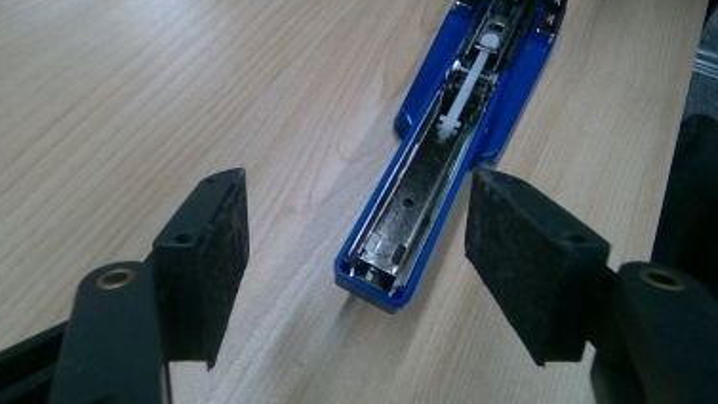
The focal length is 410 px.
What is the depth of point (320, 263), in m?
0.16
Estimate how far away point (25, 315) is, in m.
0.15
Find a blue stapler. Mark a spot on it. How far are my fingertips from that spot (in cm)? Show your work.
Where the fingertips would meet: pixel (352, 199), depth ≈ 11.2 cm
Blue stapler: pixel (492, 46), depth ≈ 17.9 cm
Ahead = object depth - fingertip depth = 17.9 - 11.2 = 6.7 cm
Right of the fingertips ≈ 6.8 cm
Down from the fingertips ≈ -6.3 cm
Distance = sqrt(ahead^2 + right^2 + down^2) = sqrt(6.7^2 + 6.8^2 + (-6.3)^2) = 11.4 cm
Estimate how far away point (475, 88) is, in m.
0.17
